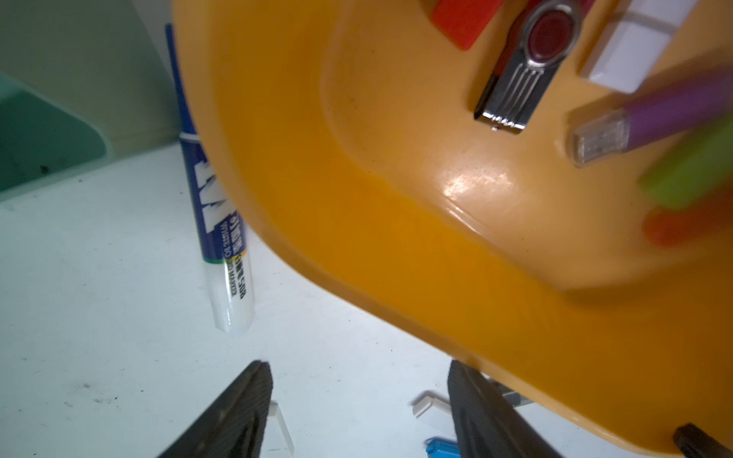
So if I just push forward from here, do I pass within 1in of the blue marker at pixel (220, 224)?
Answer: Nope
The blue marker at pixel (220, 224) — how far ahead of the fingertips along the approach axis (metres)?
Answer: Close to 0.04m.
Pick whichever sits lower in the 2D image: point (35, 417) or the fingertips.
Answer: In the 2D image, point (35, 417) appears lower than the fingertips.
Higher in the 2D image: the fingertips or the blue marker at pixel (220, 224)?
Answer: The blue marker at pixel (220, 224) is higher in the 2D image.
